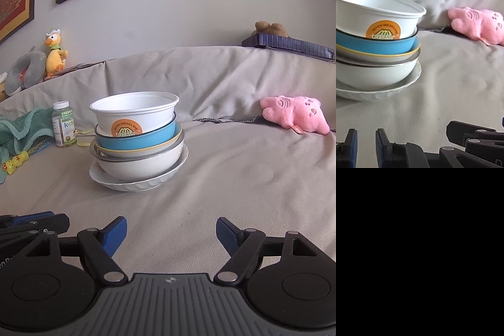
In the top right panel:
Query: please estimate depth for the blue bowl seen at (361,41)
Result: 26.6 centimeters
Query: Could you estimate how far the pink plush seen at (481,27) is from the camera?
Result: 71.6 centimeters
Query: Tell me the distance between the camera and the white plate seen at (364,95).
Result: 29.4 centimeters
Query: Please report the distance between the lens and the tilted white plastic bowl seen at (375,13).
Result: 24.9 centimeters
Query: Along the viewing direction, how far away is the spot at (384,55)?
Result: 27.7 centimeters
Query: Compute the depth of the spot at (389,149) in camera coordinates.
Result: 10.3 centimeters
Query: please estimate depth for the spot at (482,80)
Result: 45.8 centimeters
